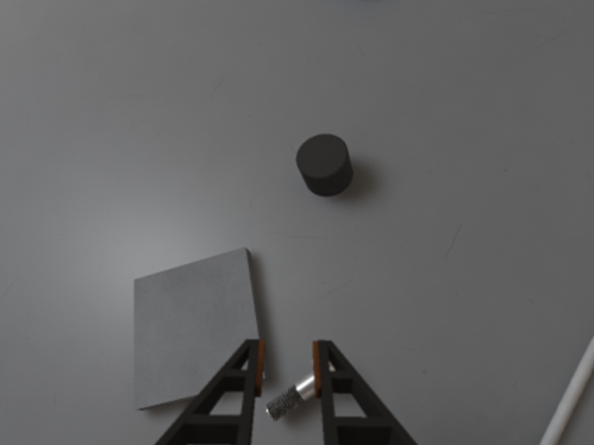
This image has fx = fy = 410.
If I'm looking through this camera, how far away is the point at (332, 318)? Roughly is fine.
The depth is 19 centimetres.
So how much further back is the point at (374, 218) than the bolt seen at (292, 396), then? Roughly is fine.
About 4 centimetres.
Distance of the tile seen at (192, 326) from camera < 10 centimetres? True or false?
false
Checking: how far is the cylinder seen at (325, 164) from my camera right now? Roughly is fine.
Looks like 20 centimetres.
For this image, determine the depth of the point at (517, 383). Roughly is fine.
16 centimetres or so.
